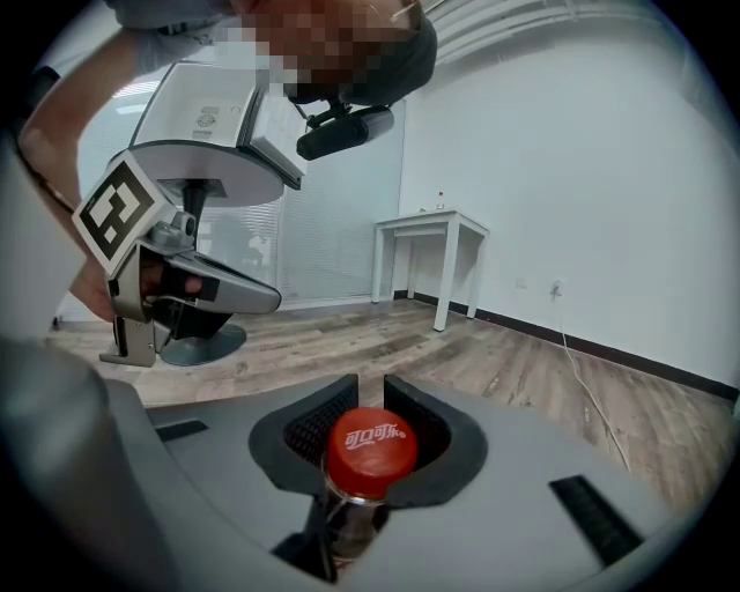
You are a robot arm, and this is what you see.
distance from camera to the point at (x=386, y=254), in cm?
165.5

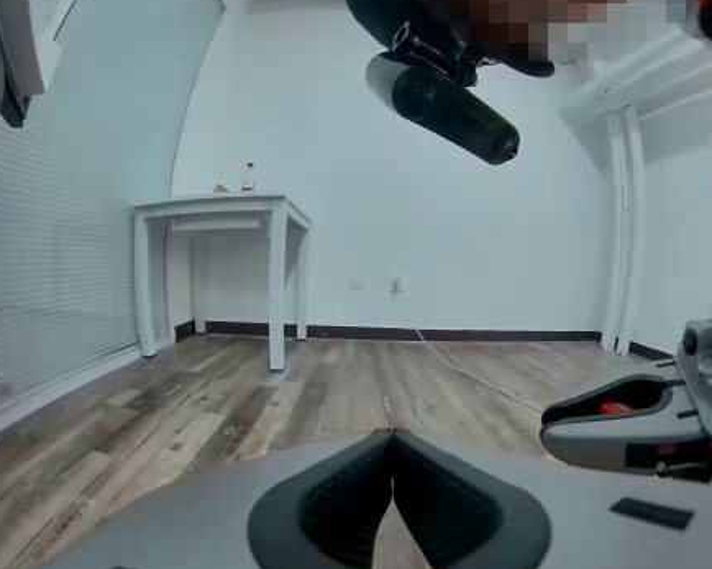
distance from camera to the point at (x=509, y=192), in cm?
149.1

